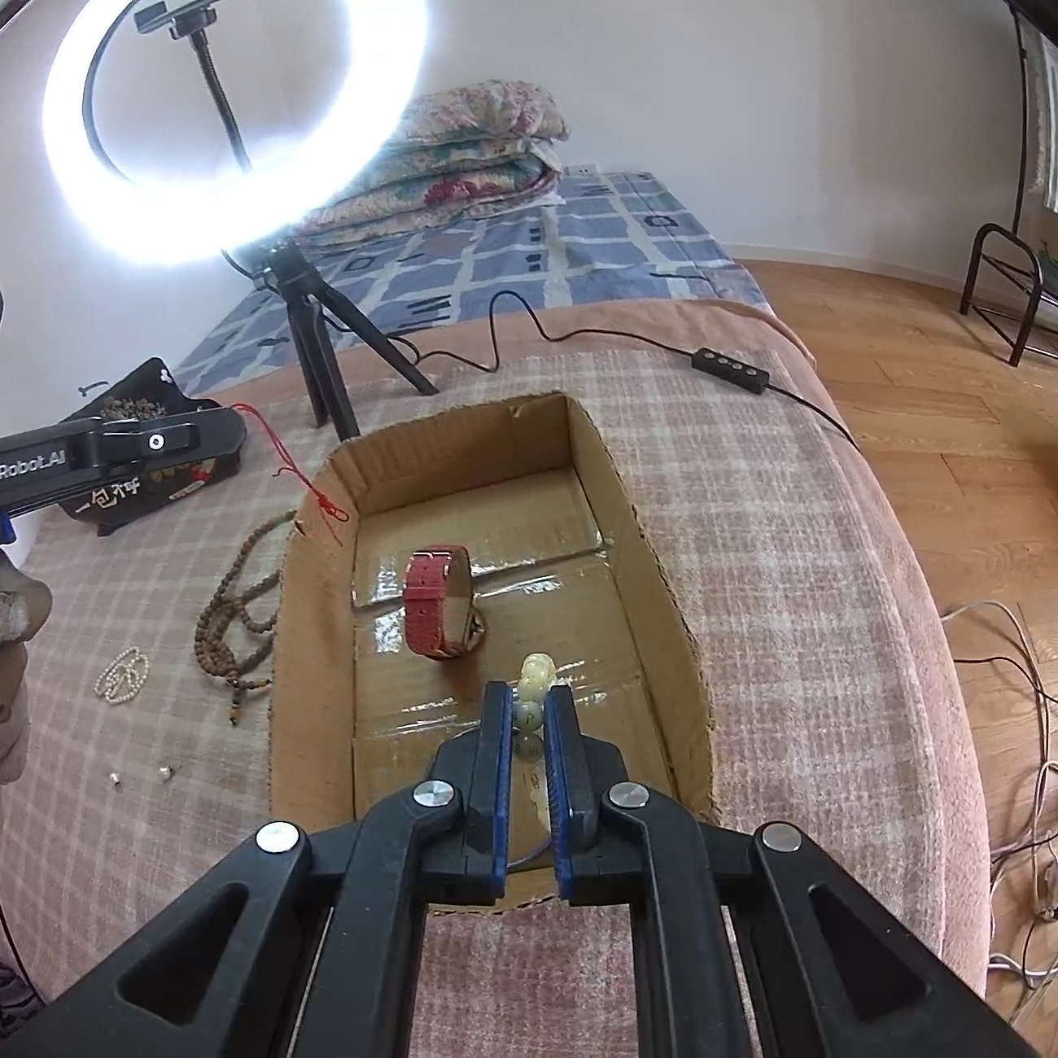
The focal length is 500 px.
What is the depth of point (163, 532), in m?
0.398
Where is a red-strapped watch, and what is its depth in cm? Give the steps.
Location: (434, 603)
Edge pixels: (425, 550), (451, 659)
Apparent size = sqrt((451 - 425)**2 + (659 - 550)**2) = 112 px
Actual size ~ 5.4 cm
Distance = focal length * actual size / apparent size = 500 * 5.4 / 112 = 24.1 cm
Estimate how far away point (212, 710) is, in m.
0.271
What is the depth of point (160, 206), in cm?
19.8
